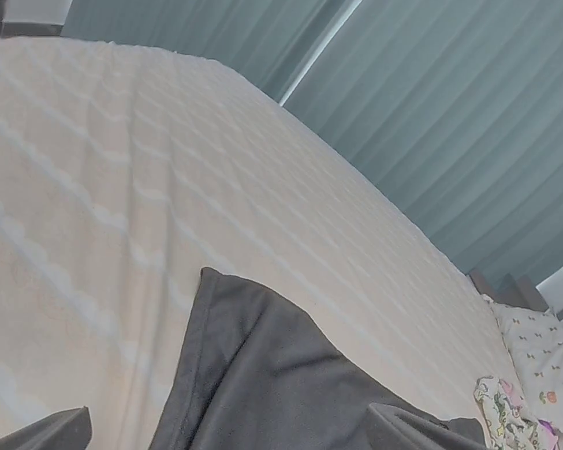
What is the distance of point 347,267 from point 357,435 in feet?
0.936

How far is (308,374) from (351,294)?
20.5 centimetres

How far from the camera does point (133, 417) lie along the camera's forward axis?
142 mm

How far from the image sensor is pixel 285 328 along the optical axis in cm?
26.8

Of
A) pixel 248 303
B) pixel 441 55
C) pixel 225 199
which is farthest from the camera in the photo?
pixel 441 55

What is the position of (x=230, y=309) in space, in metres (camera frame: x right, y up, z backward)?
(-0.044, -0.074, -0.253)

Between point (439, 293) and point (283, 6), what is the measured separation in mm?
1416

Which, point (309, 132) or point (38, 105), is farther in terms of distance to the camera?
point (309, 132)

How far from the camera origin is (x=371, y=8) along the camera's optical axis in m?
1.258

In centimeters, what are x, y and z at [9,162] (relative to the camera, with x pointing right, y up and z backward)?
(-24.6, 6.7, -20.7)

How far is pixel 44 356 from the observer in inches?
5.20

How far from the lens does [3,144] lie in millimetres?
215

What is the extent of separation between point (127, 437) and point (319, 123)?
5.125 ft

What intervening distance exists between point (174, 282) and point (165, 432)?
12.5 centimetres

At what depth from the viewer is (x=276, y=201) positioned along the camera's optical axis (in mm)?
501

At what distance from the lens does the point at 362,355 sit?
0.352m

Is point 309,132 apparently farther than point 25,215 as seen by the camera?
Yes

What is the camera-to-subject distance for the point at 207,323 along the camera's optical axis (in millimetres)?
232

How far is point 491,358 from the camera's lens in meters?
0.782

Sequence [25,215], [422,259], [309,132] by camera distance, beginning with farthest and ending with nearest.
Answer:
[309,132], [422,259], [25,215]

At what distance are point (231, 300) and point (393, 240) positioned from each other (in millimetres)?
673

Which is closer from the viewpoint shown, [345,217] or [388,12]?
[345,217]

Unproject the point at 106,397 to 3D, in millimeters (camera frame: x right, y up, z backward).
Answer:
(-103, -103, -141)
